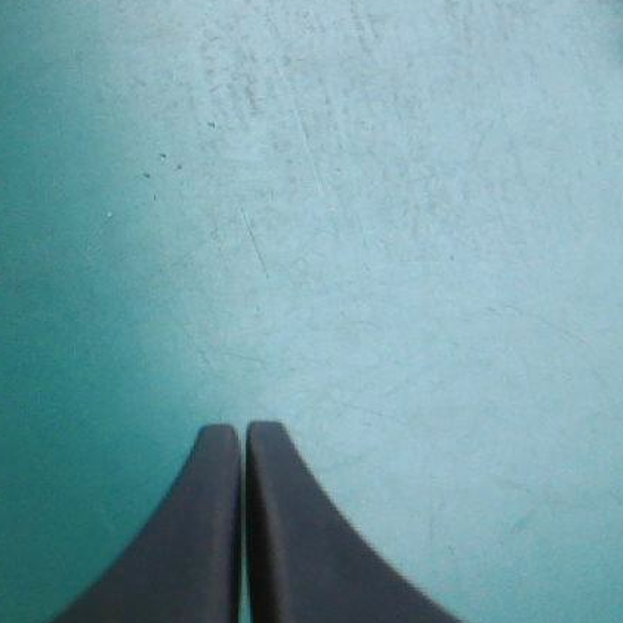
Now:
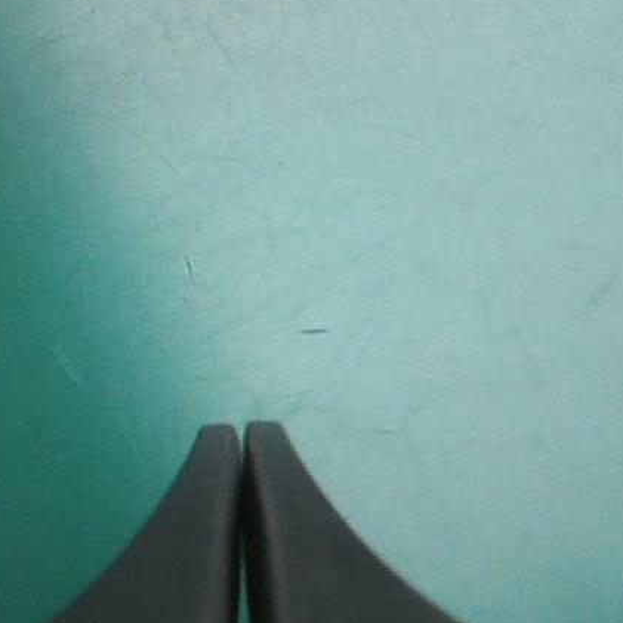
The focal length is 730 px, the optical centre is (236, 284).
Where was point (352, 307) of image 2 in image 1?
hidden
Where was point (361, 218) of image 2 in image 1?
[347, 424]
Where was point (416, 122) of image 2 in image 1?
[404, 347]
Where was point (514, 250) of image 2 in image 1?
[459, 472]
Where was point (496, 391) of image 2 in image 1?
hidden
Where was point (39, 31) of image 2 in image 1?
[108, 211]
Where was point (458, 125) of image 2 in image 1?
[437, 355]
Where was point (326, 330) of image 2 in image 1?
hidden
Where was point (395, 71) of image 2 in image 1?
[396, 298]
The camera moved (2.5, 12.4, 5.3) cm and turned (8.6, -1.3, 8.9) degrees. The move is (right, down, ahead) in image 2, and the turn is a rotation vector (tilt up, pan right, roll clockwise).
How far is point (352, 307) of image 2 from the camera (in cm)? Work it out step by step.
Same point in image 1: hidden, so can't triangulate
Depth by eye ~ 24.7 cm
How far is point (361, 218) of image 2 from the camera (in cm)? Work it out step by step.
Same point in image 1: (347, 424)
Lens distortion: small
With the camera's turn undone = (347, 424) rotated by (-8.6, 1.3, -8.9) degrees = (399, 521)
Disparity in y = 521 - 218 = 303 px
Pixels from centre = 521 - 284 = 237 px
Depth = (focal length * move down - pixels from centre * move ahead) / disparity = (730 * 12.4 - 237 * 5.3) / 303 = (9052 - 1256.1) / 303 = 7795.9 / 303 = 25.7 cm
